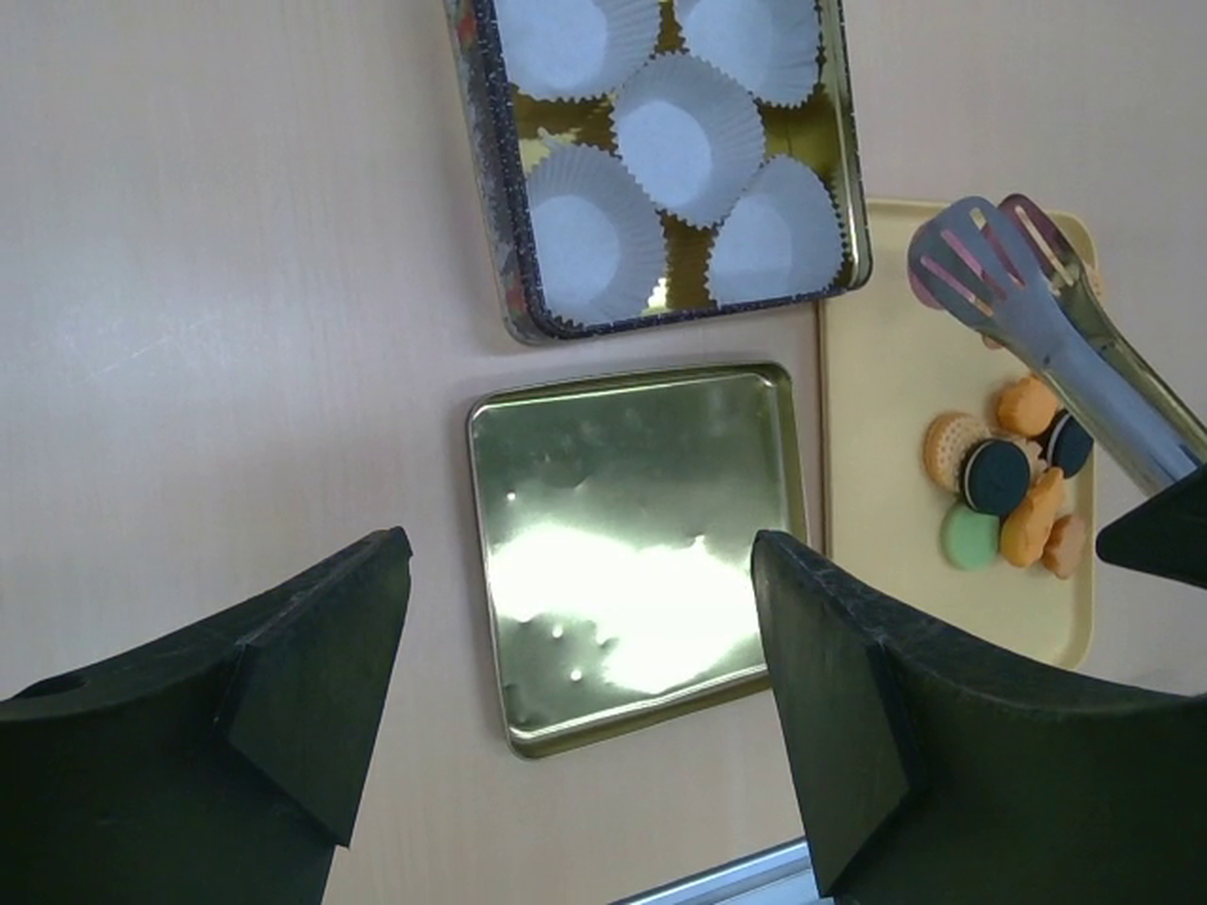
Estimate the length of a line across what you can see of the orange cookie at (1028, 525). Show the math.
Physical size ≈ 6.3 cm
Edges: (1013, 564), (1051, 469)
Size in the image = sqrt((1051 - 1013)^2 + (564 - 469)^2) = 102 px
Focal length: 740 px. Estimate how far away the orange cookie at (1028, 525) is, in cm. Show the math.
Depth = focal length * physical size / size in the image = 740 * 6.3 / 102 = 45.7 cm
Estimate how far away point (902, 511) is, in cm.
43.7
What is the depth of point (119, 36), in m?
0.273
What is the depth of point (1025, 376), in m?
0.467
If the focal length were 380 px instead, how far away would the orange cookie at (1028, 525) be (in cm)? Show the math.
Depth = focal length * physical size / size in the image = 380 * 6.3 / 102 = 23.5 cm
